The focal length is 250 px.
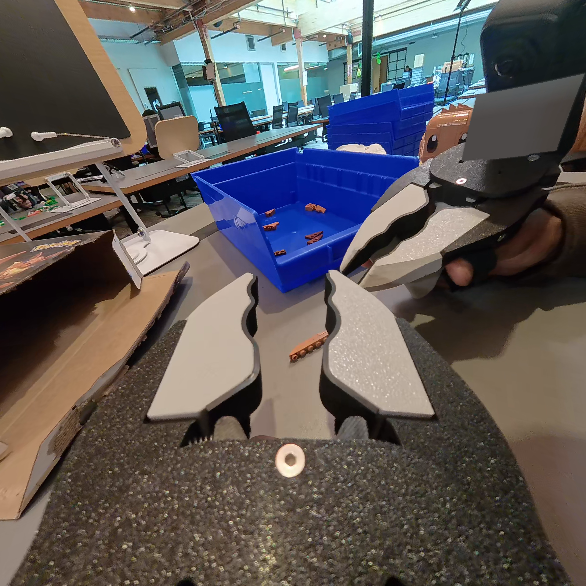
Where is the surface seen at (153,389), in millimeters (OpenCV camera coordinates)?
(-39, 27, 68)

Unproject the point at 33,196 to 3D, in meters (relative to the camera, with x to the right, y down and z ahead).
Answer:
(-1.700, -0.632, 1.608)

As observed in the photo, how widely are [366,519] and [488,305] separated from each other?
25.3 centimetres

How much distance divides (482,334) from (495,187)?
0.380 feet

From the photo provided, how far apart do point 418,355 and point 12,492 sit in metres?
0.25

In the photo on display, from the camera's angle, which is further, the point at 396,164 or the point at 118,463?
the point at 396,164

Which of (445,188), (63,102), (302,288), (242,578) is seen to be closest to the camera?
(242,578)

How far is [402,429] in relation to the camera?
59 mm

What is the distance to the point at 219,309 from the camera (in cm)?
9.8

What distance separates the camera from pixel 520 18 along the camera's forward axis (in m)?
0.12

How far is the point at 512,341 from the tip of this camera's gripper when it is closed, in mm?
189

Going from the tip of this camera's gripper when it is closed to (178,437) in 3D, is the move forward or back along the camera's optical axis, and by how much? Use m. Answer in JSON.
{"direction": "back", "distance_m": 0.087}

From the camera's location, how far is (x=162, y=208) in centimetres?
368.4

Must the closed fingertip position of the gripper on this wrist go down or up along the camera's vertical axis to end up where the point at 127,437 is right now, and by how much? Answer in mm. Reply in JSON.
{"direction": "down", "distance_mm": 43}

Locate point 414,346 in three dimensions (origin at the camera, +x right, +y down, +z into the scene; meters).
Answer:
(0.040, 0.018, 0.081)

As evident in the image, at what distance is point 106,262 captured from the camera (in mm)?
329

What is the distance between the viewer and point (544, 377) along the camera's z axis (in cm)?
17.0

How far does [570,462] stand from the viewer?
0.13 metres

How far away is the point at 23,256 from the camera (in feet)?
0.91

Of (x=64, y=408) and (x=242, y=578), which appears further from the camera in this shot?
(x=64, y=408)

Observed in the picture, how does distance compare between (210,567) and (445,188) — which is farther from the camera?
(445,188)

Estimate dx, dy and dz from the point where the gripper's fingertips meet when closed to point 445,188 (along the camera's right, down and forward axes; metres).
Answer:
(0.115, -0.069, 0.041)

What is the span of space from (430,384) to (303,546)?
0.05 m

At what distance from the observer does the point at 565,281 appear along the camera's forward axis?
0.24 meters

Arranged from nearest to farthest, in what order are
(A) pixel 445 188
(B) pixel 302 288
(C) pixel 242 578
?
(C) pixel 242 578, (A) pixel 445 188, (B) pixel 302 288

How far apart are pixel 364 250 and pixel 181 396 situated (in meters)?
0.16

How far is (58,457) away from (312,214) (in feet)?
1.45
